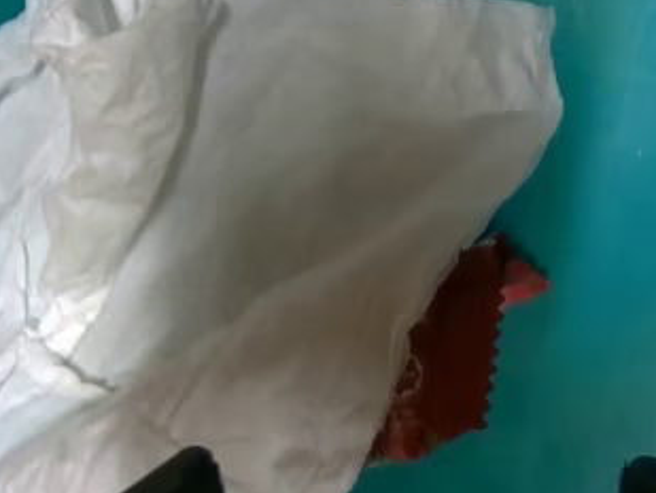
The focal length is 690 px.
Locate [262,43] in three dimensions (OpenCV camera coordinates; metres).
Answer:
(-0.012, -0.037, 0.128)

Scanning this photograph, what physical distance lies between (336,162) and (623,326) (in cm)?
6.8

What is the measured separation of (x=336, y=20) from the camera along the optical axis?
126mm

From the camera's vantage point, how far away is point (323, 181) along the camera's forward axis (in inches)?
5.27

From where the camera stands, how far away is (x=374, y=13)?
0.124 metres

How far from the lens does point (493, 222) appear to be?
0.447 feet

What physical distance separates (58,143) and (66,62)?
0.092 feet

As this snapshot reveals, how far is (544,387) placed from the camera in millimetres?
144

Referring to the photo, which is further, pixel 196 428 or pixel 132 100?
pixel 196 428

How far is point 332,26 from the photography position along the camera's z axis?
0.413 feet

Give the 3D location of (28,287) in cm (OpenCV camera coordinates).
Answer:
(-6.2, 0.9, 15.5)

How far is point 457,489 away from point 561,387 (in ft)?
0.114

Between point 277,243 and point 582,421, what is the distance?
76 mm

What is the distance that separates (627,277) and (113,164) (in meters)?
0.100

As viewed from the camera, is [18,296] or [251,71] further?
[18,296]

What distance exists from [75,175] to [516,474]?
0.110 meters

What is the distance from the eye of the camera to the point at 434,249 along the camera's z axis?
0.402 feet

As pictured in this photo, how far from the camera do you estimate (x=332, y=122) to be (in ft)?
0.427

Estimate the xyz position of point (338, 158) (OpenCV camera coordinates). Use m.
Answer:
(0.002, -0.017, 0.132)

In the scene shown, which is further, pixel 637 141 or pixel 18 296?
pixel 18 296

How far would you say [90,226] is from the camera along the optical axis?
0.137 meters
